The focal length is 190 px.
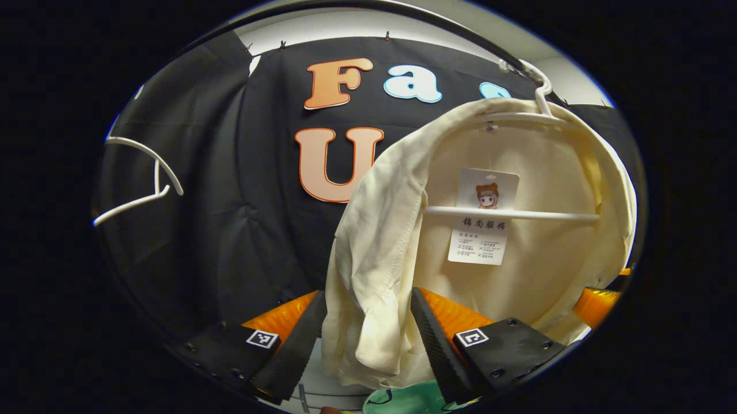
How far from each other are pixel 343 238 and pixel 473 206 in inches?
4.94

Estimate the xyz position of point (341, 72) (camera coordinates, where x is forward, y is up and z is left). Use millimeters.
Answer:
(621, 721, 120)

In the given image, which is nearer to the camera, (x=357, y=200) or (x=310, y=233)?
(x=357, y=200)

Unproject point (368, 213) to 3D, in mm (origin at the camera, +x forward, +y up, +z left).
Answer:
(160, -4, 0)

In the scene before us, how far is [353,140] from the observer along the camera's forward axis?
667 millimetres

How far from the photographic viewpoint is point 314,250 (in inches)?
31.84

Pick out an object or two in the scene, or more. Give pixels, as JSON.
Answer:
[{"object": "spare hanger", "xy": [158, 178]}]

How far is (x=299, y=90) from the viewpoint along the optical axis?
637mm

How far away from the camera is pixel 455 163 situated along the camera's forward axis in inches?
5.34

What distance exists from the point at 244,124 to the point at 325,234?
2.316 feet

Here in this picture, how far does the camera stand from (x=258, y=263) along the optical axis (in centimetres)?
69.2

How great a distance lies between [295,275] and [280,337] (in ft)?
2.867

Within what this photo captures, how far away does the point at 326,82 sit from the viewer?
630 mm

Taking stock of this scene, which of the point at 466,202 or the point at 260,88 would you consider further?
the point at 260,88

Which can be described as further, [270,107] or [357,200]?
[270,107]

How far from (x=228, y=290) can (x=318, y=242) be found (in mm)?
494

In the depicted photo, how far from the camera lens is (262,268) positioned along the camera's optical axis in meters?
0.711

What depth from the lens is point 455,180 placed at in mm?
139
